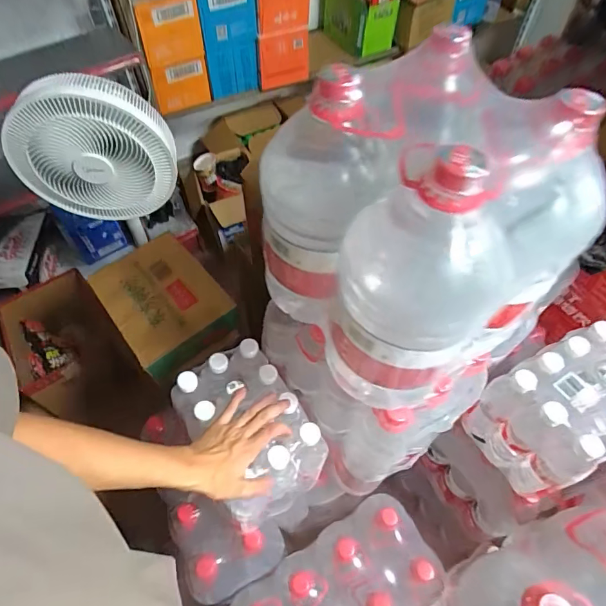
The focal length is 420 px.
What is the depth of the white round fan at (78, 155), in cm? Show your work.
Opposite edges: (1, 146), (176, 146)
True size ≈ 38.4 cm
Size in pixels = 176 − 1 = 175 px
Depth = focal length × true size ÷ size in pixels = 420 × 38.4 ÷ 175 = 92.2 cm
